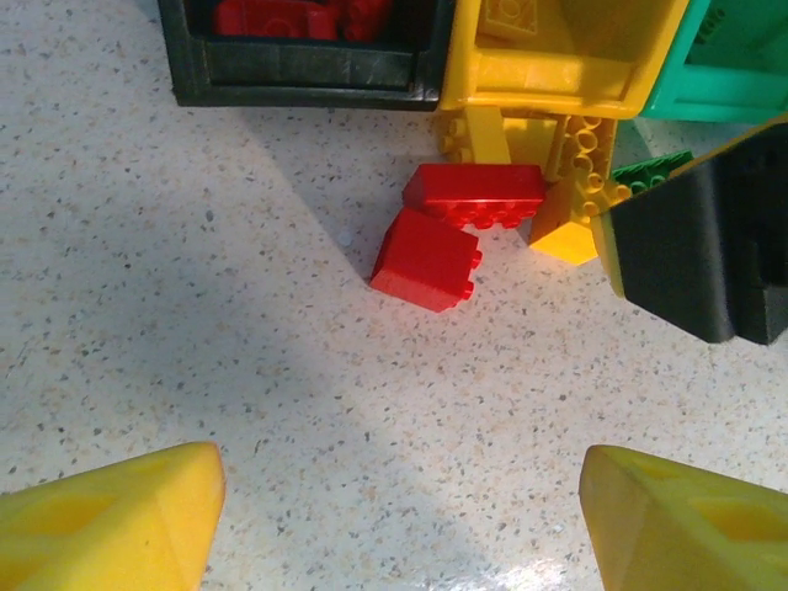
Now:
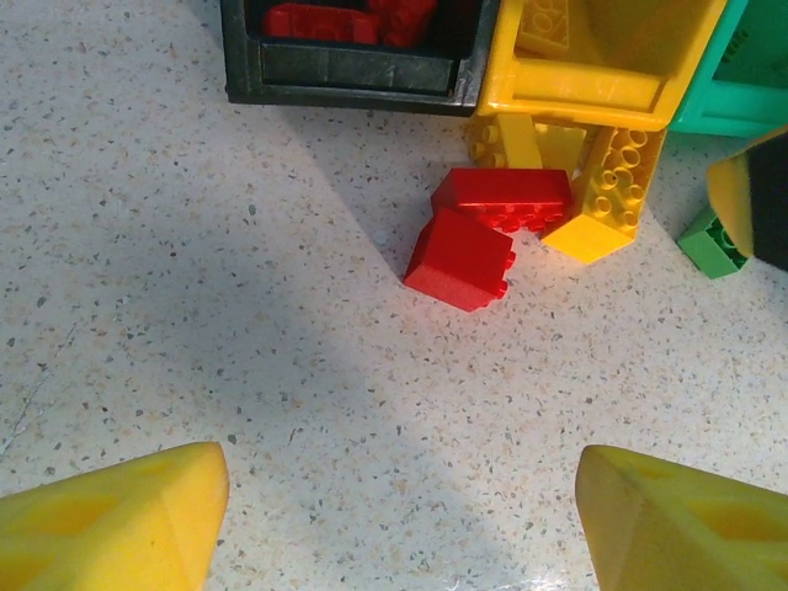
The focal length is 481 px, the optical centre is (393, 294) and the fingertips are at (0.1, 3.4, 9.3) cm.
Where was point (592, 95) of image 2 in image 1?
[560, 85]
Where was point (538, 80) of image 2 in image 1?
[502, 71]
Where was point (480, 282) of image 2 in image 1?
[445, 284]
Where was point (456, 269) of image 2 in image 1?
[420, 271]
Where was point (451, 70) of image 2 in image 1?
[410, 64]
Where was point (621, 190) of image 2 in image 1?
[592, 181]
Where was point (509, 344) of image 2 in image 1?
[479, 343]
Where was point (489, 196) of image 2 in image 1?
[457, 193]
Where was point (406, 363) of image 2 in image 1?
[374, 368]
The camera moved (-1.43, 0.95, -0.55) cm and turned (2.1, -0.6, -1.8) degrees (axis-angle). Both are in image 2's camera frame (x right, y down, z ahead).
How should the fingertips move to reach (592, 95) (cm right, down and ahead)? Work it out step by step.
Match in image 1: (560, 85)
Lens distortion: small
Corrected for the turn = (560, 85) rotated by (-2.1, 0.6, 1.8) degrees = (569, 110)
Shift in x = 569 − 592 = -23 px
Pixels from centre = 569 − 393 = 176 px
Depth = (focal length × move right − pixels from centre × move ahead) / shift = (481 × (-1.43) − 176 × (-0.55)) / (-23) = (-687.83 − (-96.8)) / (-23) = -591.03 / (-23) = 25.7 cm
Right of the camera ≈ 10.8 cm
Down from the camera ≈ -10.8 cm
Offset = (right, down, depth) − fingertips = (10.8, -10.8, 25.7) − (0.1, 3.4, 9.3) = (10.7, -14.2, 16.4) cm
If I closed now, would that point be between the fingertips? no
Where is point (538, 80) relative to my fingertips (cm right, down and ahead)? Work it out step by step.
Match in image 1: (502, 71)
Lens distortion: small
Corrected for the turn = (502, 71) rotated by (-2.1, 0.6, 1.8) degrees = (512, 95)
Shift in x = 512 − 538 = -26 px
Pixels from centre = 512 − 393 = 119 px
Depth = (focal length × move right − pixels from centre × move ahead) / shift = (481 × (-1.43) − 119 × (-0.55)) / (-26) = (-687.83 − (-65.45)) / (-26) = -622.38 / (-26) = 23.9 cm
Right of the camera = (x − centre x) × depth / focal length = (538 − 393) × 23.9 / 481 = 7.2 cm
Down from the camera = (y − centre y) × depth / focal length = (80 − 294) × 23.9 / 481 = -10.6 cm
Offset = (right, down, depth) − fingertips = (7.2, -10.6, 23.9) − (0.1, 3.4, 9.3) = (7.1, -14.0, 14.6) cm
If I closed now, would that point be between the fingertips? no
